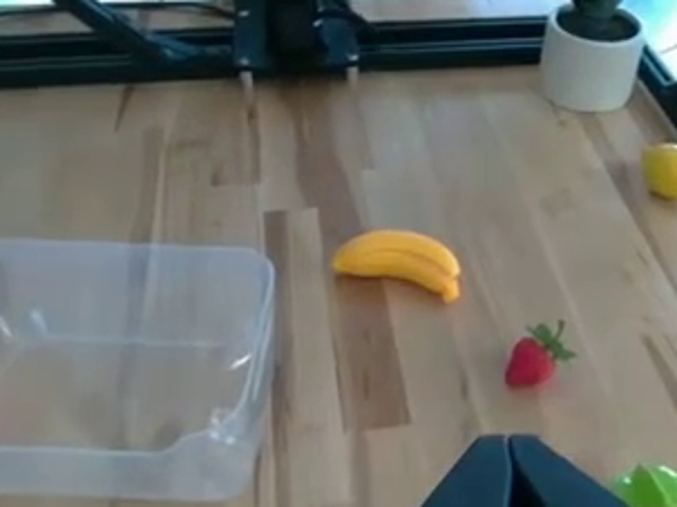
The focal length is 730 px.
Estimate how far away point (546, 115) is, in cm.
72.4
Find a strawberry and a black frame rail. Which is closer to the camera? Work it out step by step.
Strawberry: pixel (537, 351), depth: about 48.6 cm
Black frame rail: pixel (121, 56), depth: about 70.6 cm
Compare the depths: 48.6 < 70.6
Closer to the camera: strawberry
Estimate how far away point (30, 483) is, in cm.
40.5
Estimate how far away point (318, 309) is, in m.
0.530
